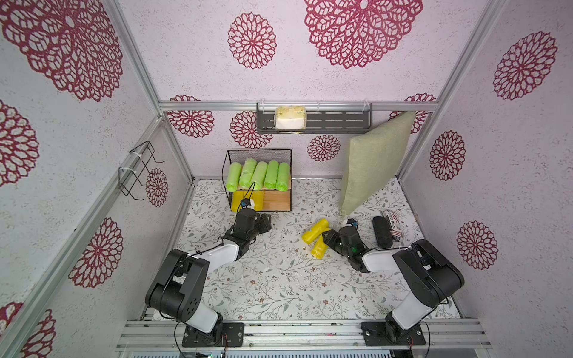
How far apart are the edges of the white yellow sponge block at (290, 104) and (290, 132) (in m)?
0.116
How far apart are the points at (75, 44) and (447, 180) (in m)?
1.328
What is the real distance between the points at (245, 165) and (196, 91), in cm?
35.6
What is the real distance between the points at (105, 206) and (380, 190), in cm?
116.0
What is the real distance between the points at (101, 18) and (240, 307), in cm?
103.5
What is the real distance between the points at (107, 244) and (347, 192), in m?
0.906
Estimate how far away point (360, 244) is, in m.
0.765
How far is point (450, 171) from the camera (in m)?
0.924
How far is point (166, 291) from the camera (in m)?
0.456
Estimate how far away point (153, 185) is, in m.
0.944
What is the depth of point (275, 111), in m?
0.919
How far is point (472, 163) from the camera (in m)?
0.807
